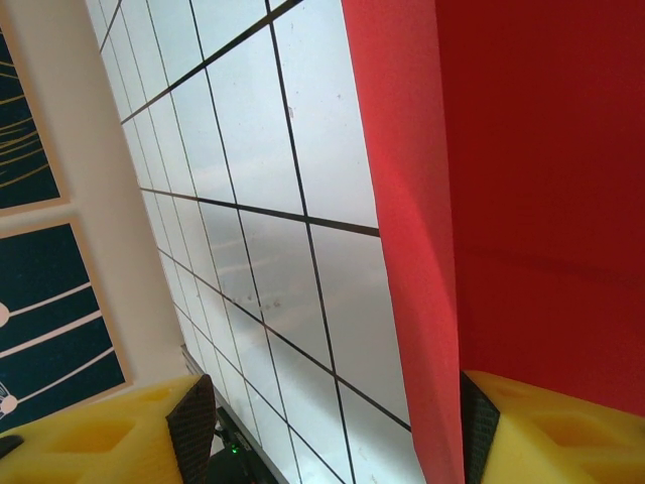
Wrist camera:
**How far is it from the paper seen at (544, 182) over to the surface at (365, 321), in inches? Round it.**
around 5 inches

**Determine the additional camera distance of the surface at (199, 336) over the surface at (365, 321). (in inches) Round it.**
around 15 inches

**Quick one: depth of the paper seen at (544, 182), in inches? Round it.**
around 4 inches

**The surface at (71, 105) or the surface at (328, 159), farther from camera?**
the surface at (71, 105)

**Which of these two is further from the camera: the surface at (60, 145), the surface at (642, 364)?**
the surface at (60, 145)

**What's the camera depth reading for the surface at (514, 417), in inches? Round it.**
around 3 inches

